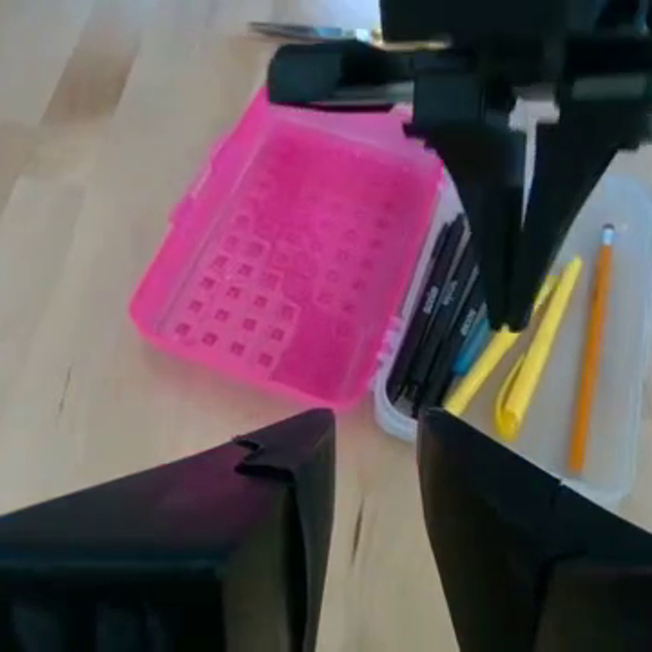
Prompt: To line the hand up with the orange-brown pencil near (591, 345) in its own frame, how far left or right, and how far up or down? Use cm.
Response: 15.6 centimeters right, then 6.8 centimeters down

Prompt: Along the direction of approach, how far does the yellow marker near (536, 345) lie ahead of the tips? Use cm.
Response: approximately 20.8 centimeters

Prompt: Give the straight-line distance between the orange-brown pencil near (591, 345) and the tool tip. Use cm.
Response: approximately 27.9 centimeters

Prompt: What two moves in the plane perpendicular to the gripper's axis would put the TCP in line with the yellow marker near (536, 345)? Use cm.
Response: 11.9 centimeters right, then 6.3 centimeters down

